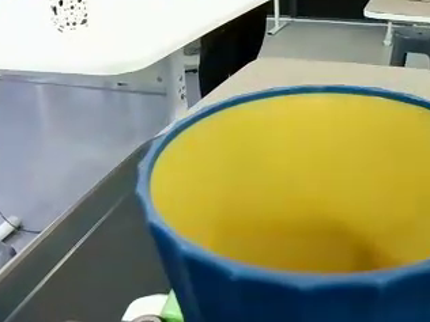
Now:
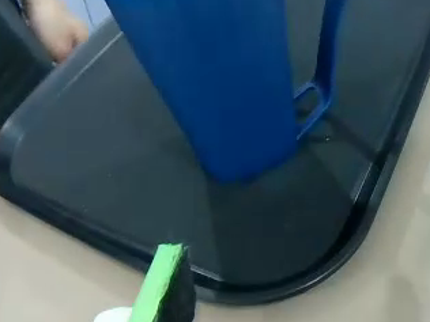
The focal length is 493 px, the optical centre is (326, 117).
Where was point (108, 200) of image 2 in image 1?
out of view
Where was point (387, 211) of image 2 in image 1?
out of view
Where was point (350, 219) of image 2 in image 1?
out of view
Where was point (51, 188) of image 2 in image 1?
out of view
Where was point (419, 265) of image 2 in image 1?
out of view
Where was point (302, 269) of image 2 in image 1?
out of view
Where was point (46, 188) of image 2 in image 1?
out of view
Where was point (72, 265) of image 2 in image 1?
out of view
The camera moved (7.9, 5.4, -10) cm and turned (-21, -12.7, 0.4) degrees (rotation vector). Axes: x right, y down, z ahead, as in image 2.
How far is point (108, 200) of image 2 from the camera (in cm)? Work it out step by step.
Same point in image 1: out of view, so can't triangulate
Estimated depth ≈ 25.1 cm
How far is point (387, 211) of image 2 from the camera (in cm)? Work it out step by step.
Same point in image 1: out of view, so can't triangulate
Estimated depth ≈ 23.1 cm
